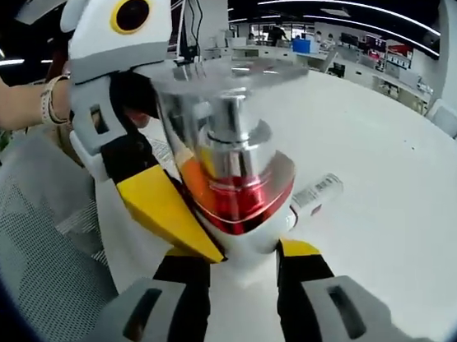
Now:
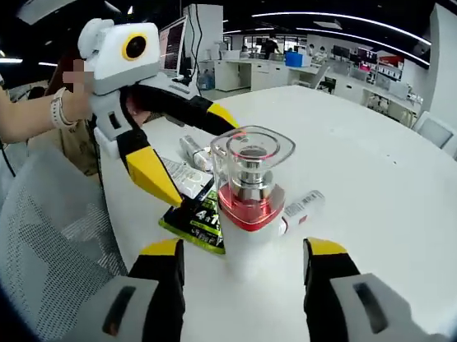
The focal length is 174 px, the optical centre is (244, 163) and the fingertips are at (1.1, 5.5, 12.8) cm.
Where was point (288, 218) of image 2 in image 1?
[298, 208]
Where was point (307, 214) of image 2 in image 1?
[322, 204]
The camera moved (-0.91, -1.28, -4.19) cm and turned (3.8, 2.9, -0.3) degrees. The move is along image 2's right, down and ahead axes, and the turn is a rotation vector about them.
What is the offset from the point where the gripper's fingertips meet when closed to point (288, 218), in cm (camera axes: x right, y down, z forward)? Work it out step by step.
Match in image 1: (298, 208)
Lens distortion: small
Corrected for the turn = (298, 208) rotated by (-3.8, -2.9, 0.3) degrees = (289, 220)
Disparity in y = 220 - 218 = 2 px, too small to triangulate
Depth by eye ≈ 20.9 cm
Right of the camera ≈ 5.6 cm
Down from the camera ≈ 7.0 cm
Offset = (right, down, depth) - fingertips = (5.6, 7.0, 20.9) - (1.1, 5.5, 12.8) = (4.5, 1.5, 8.1) cm
Would closing now pinch that exact spot? no
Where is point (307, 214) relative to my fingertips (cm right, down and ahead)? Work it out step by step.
Match in image 1: (322, 204)
Lens distortion: small
Corrected for the turn = (322, 204) rotated by (-3.8, -2.9, 0.3) degrees = (313, 216)
Disparity in x = 313 - 307 = 6 px, too small to triangulate
Depth by eye ≈ 22.2 cm
Right of the camera ≈ 8.7 cm
Down from the camera ≈ 7.2 cm
Offset = (right, down, depth) - fingertips = (8.7, 7.2, 22.2) - (1.1, 5.5, 12.8) = (7.6, 1.7, 9.4) cm
Would closing now pinch that exact spot? no
